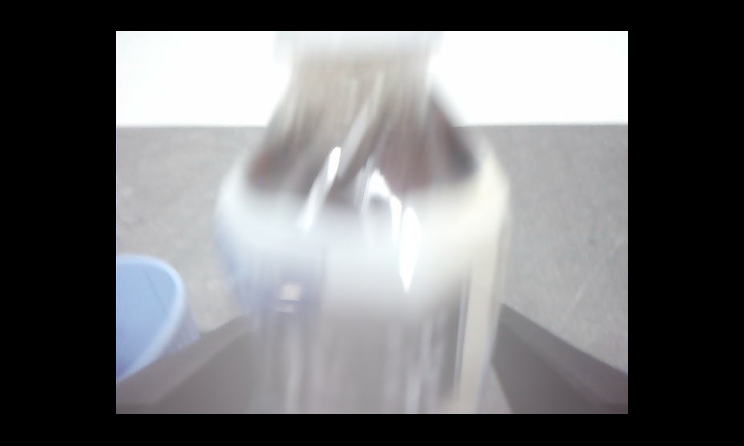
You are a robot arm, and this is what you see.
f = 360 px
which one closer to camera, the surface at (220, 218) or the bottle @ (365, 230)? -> the bottle @ (365, 230)
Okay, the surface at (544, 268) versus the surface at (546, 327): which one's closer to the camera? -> the surface at (546, 327)
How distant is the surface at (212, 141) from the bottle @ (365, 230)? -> 20.0 inches
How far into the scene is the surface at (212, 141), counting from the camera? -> 22.6 inches
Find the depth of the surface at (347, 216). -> 6.3 inches
